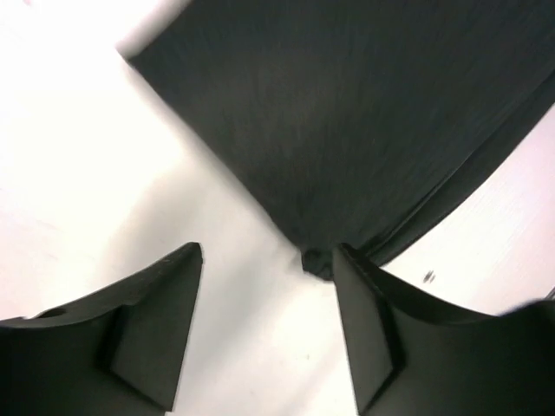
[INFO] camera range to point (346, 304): 12.4 centimeters
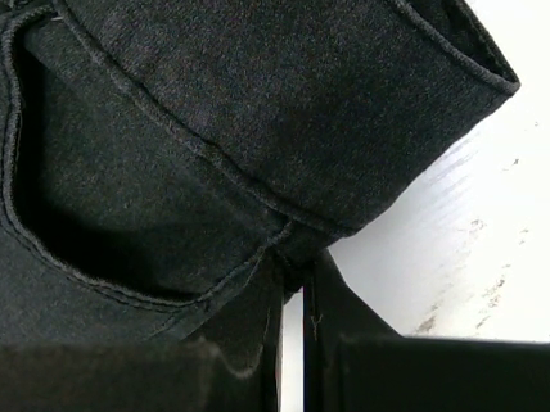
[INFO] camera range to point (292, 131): 12.5 centimeters
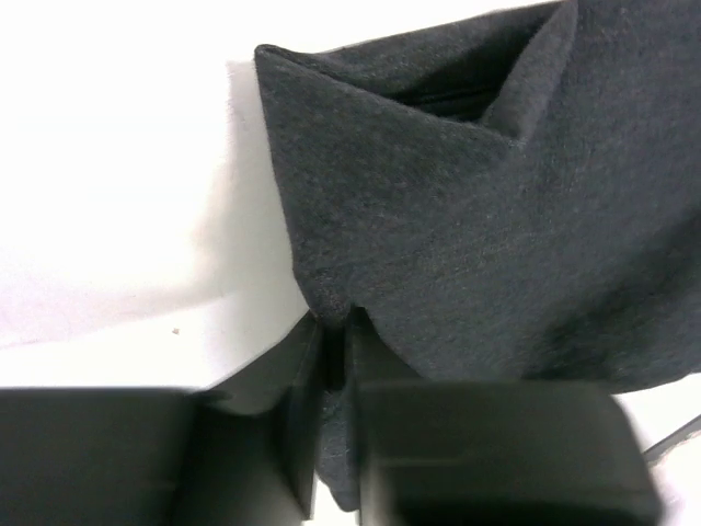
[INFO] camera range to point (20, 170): 11.9 centimeters
